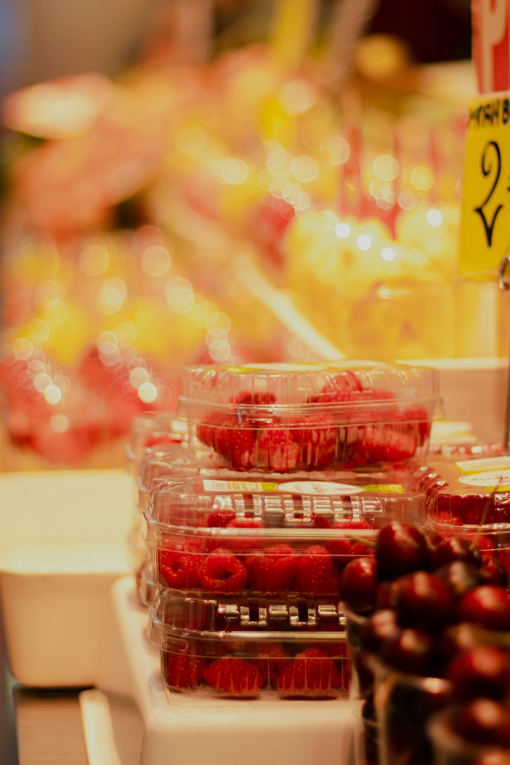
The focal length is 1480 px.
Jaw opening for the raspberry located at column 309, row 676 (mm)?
22 mm
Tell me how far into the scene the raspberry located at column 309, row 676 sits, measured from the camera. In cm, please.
66.9 cm
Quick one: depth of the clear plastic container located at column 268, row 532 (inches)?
26.2 in
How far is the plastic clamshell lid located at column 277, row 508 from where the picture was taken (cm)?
67.4 cm
